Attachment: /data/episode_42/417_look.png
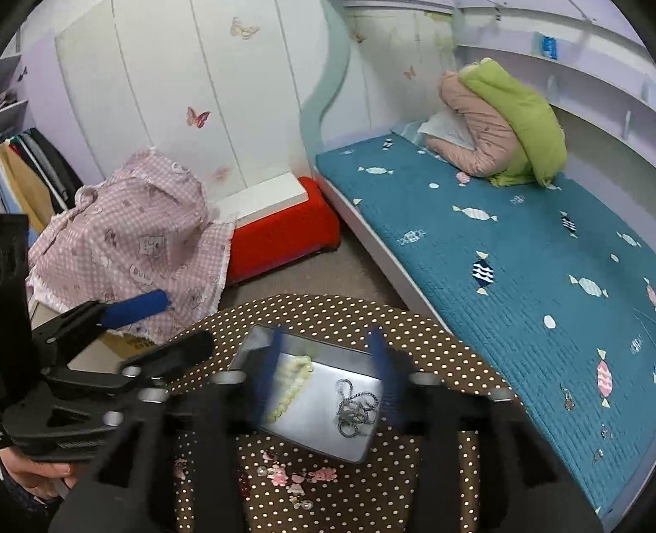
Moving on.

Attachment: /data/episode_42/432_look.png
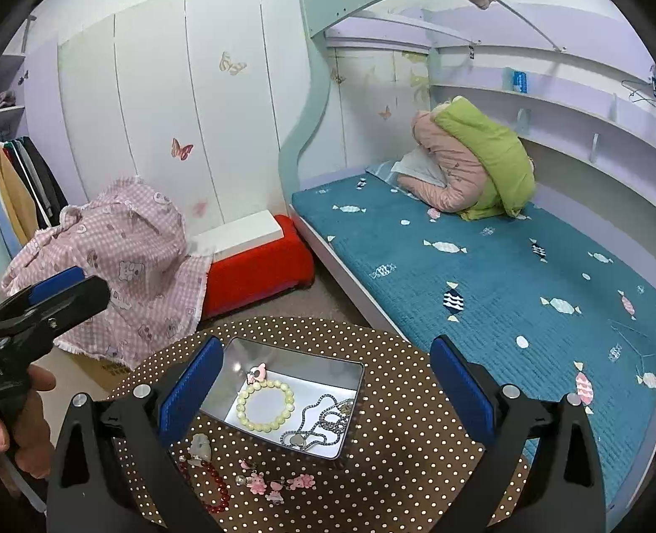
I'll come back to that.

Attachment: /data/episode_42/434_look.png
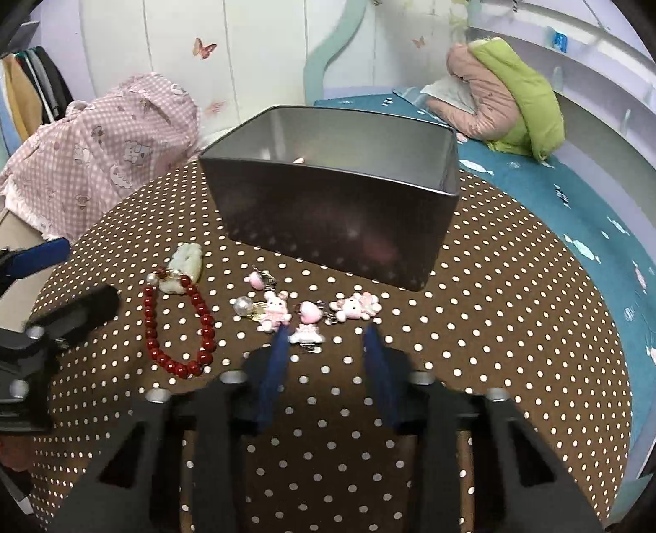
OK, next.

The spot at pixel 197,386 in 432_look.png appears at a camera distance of 8 centimeters.
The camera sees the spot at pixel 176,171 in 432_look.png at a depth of 113 centimeters.
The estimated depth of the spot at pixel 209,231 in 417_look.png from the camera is 112 centimeters.
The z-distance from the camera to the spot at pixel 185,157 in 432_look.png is 112 centimeters.
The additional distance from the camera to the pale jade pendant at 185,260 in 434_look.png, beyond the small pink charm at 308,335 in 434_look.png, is 4 centimeters.
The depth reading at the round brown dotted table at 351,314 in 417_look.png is 32 centimeters.
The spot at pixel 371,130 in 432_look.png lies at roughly 144 centimeters from the camera.
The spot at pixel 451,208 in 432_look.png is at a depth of 106 centimeters.
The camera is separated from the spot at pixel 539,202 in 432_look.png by 108 centimeters.
